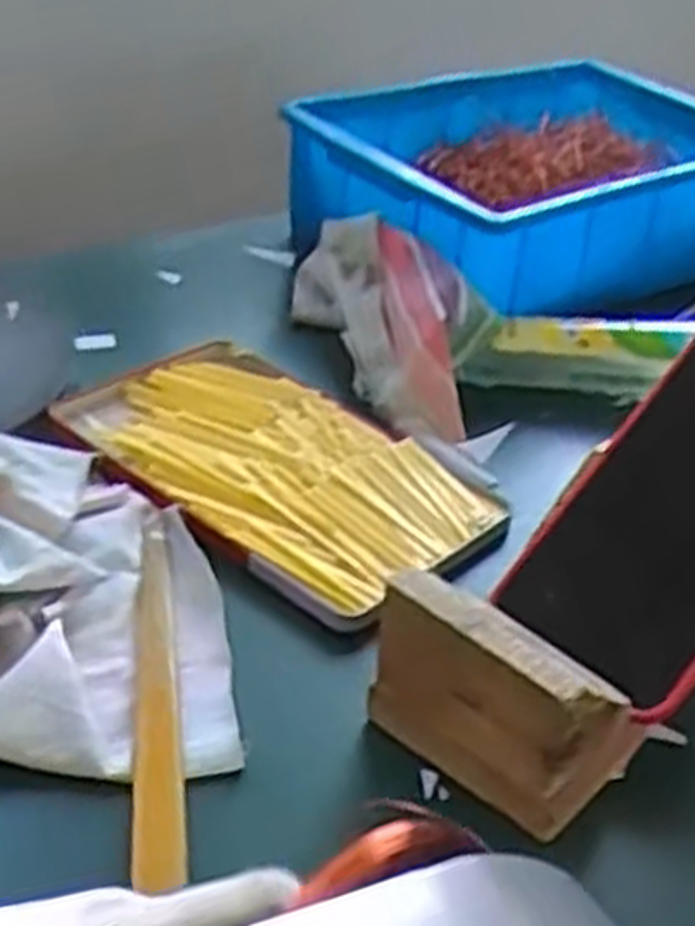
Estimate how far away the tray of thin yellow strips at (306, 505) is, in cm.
56.5
